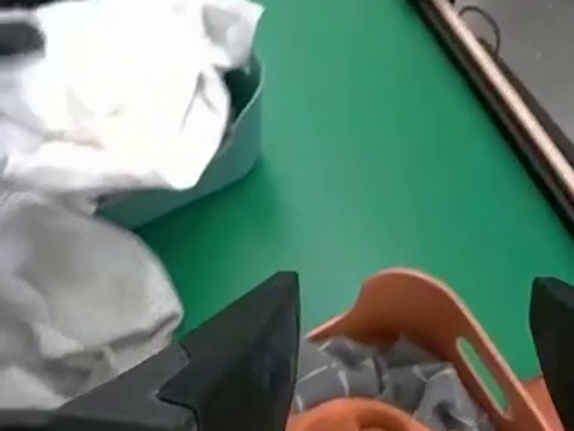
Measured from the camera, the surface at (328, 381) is 0.35m away.
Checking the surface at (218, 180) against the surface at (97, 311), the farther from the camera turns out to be the surface at (218, 180).
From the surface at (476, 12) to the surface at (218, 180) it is 1.69m.
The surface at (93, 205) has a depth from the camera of 0.45m.
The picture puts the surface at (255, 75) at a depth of 0.50m.
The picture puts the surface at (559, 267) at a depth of 0.49m.
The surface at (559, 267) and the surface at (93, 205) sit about 0.41m from each other.
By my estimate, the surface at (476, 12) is 1.88m from the camera.
